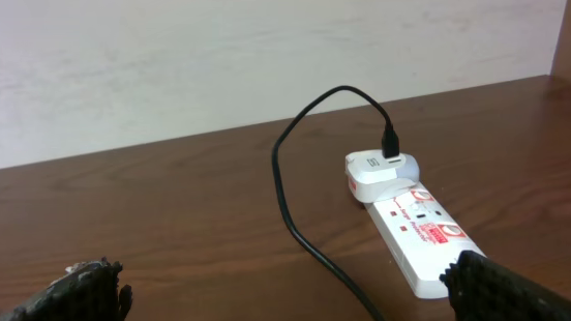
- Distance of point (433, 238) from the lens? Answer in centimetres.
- 29.9 cm.
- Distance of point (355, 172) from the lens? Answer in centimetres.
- 35.1 cm.
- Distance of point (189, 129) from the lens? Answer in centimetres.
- 62.5 cm.
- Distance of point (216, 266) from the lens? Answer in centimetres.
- 33.4 cm.
